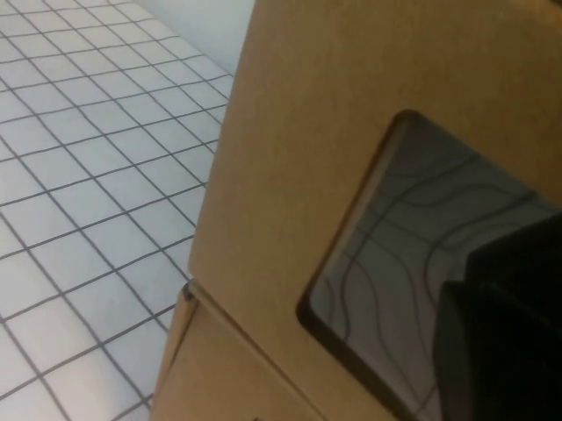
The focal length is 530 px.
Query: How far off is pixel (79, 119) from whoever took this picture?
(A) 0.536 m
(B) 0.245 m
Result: (A) 0.536 m
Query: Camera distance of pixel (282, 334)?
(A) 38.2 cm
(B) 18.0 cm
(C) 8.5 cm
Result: (B) 18.0 cm
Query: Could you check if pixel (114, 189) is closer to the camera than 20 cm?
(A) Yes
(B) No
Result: (B) No
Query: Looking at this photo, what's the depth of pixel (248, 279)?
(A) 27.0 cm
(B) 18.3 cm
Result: (B) 18.3 cm
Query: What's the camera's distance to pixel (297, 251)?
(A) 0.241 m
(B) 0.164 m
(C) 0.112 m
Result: (B) 0.164 m
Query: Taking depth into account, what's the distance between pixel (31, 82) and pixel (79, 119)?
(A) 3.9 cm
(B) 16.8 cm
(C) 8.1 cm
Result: (C) 8.1 cm
